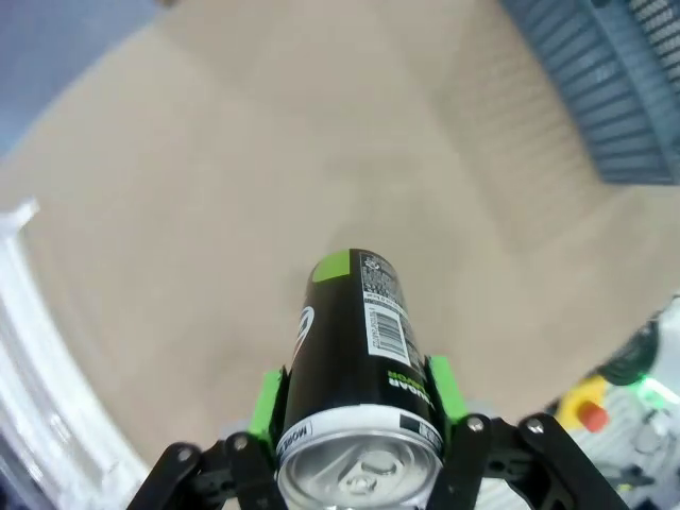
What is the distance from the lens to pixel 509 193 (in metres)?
0.348

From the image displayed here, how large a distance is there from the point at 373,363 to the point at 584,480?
7.3cm

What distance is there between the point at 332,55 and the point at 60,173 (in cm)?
32.1

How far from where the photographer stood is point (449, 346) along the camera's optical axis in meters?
0.364

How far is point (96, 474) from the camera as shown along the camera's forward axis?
1.242ft

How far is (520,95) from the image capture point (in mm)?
336

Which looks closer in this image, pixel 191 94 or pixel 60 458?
pixel 191 94

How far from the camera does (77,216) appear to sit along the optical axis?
0.341 meters

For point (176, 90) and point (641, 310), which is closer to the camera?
point (176, 90)

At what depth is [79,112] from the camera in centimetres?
32.6

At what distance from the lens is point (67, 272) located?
34.9 centimetres

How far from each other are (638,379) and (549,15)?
553 mm

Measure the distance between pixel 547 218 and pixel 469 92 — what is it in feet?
0.485

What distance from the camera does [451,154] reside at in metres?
0.343

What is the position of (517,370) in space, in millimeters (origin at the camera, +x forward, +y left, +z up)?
(369, -179, -101)

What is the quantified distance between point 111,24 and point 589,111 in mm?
1676

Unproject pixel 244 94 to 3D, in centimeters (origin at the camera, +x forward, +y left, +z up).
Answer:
(33.2, 9.8, 17.3)

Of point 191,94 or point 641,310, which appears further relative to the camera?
point 641,310

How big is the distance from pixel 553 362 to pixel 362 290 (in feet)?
1.016

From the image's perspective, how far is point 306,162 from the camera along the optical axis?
0.342m

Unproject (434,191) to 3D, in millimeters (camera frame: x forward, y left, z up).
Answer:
(347, -81, 77)
